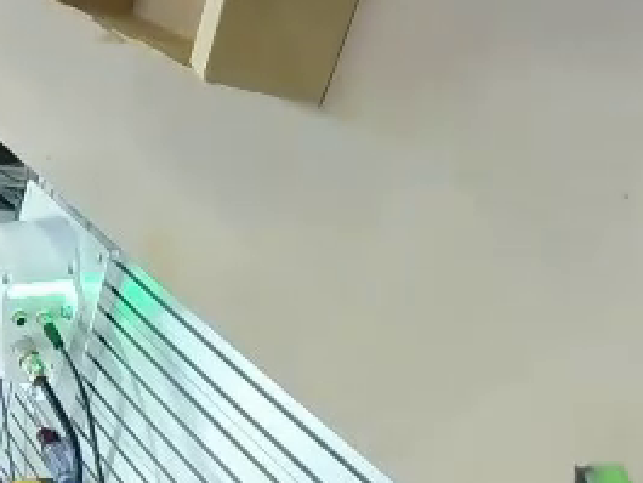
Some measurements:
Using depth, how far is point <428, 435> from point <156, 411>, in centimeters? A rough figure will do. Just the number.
49

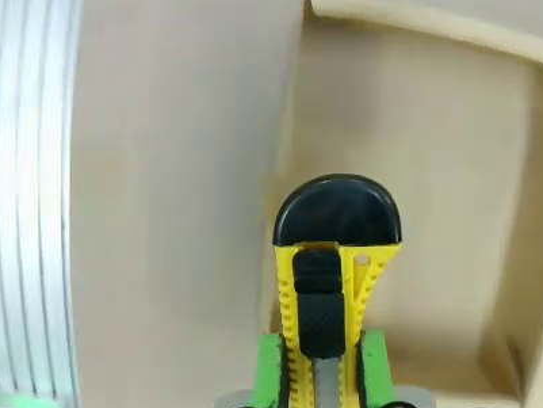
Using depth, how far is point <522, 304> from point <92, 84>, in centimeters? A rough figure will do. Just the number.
36

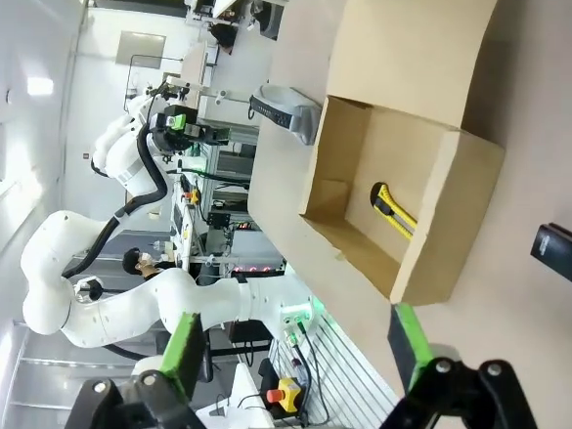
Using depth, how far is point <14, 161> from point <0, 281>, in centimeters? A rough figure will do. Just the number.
127

